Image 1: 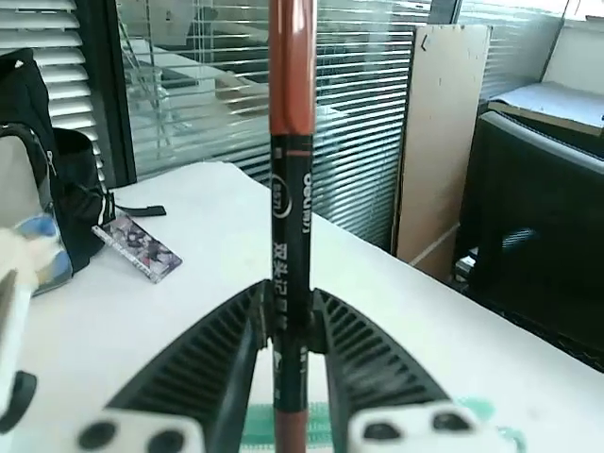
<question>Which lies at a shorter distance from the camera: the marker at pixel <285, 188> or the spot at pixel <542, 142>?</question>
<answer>marker at pixel <285, 188></answer>
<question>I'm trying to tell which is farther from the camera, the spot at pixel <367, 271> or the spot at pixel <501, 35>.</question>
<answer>spot at pixel <501, 35></answer>
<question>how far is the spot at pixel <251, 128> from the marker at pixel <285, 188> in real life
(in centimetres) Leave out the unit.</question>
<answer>75.6</answer>
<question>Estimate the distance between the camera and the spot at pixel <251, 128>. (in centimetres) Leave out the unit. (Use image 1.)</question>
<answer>84.7</answer>
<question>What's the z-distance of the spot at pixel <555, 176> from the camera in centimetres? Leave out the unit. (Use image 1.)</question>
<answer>46.6</answer>
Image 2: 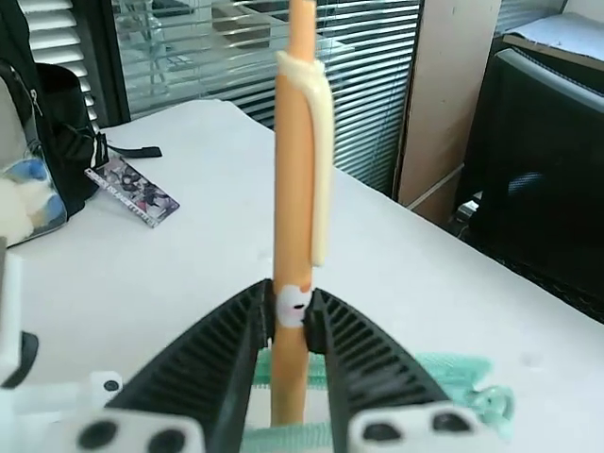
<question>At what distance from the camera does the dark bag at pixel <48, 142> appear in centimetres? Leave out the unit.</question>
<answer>42.3</answer>
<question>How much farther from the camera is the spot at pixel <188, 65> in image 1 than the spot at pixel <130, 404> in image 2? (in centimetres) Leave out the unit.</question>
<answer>62.0</answer>
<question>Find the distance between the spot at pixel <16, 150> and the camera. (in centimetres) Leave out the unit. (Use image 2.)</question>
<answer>40.3</answer>
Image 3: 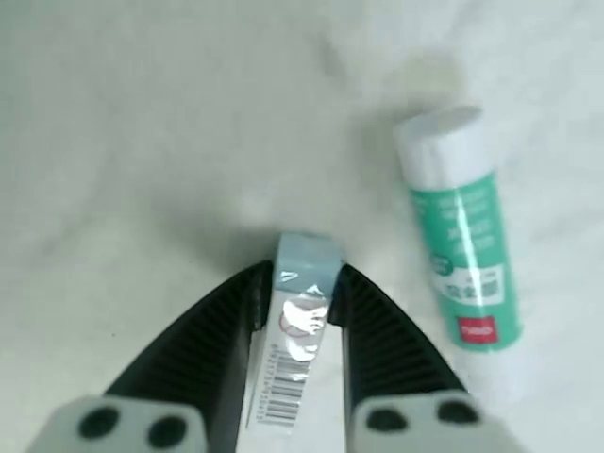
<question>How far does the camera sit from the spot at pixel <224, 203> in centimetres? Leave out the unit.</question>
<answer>12.4</answer>
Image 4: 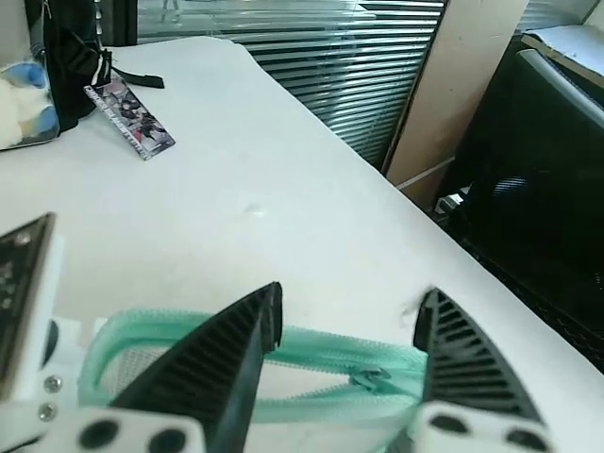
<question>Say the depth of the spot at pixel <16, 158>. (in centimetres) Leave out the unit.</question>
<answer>43.0</answer>
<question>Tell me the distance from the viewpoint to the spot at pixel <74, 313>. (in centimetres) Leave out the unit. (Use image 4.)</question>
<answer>33.9</answer>
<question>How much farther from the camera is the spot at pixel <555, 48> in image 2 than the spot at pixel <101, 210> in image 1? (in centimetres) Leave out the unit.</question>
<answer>75.5</answer>
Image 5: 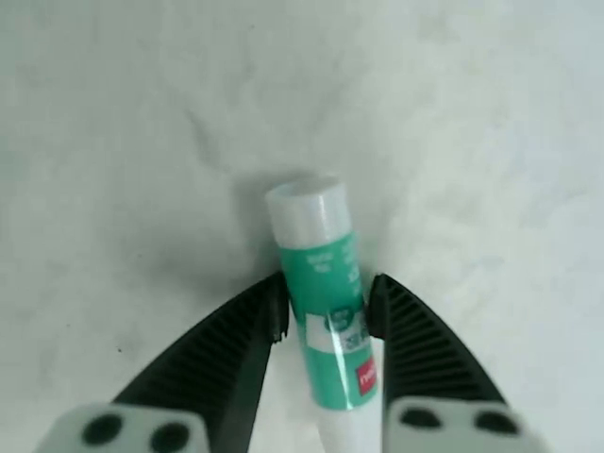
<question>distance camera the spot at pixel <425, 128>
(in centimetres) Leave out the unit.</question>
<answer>13.2</answer>
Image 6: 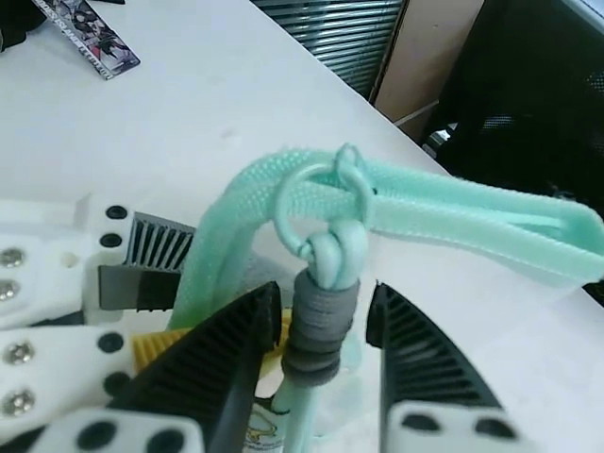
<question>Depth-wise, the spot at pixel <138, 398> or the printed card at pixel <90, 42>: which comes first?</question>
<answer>spot at pixel <138, 398></answer>
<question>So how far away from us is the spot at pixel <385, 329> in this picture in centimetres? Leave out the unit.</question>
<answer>11.3</answer>
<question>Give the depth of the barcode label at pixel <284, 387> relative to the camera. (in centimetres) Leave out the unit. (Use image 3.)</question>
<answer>13.0</answer>
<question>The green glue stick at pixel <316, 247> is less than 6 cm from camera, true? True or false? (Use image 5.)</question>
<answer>false</answer>
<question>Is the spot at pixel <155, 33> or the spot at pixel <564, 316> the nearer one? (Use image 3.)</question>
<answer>spot at pixel <155, 33></answer>
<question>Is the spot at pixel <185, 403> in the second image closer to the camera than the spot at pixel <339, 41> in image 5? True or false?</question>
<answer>true</answer>
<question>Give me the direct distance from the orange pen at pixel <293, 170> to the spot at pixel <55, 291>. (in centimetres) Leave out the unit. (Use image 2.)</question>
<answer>38.8</answer>
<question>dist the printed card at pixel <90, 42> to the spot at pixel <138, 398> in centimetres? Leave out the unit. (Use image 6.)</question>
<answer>45.1</answer>
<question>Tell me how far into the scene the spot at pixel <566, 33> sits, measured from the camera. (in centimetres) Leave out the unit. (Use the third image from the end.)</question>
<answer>140.8</answer>
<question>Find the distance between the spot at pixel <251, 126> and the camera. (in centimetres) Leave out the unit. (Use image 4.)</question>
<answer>57.5</answer>
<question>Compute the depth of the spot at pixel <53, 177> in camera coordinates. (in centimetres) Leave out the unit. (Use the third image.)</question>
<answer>12.0</answer>
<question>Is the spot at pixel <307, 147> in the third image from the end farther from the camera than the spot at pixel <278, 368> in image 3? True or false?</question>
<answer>true</answer>
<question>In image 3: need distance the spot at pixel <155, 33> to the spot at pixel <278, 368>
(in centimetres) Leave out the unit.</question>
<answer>9.8</answer>
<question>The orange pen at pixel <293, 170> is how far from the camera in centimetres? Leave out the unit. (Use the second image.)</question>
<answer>11.4</answer>
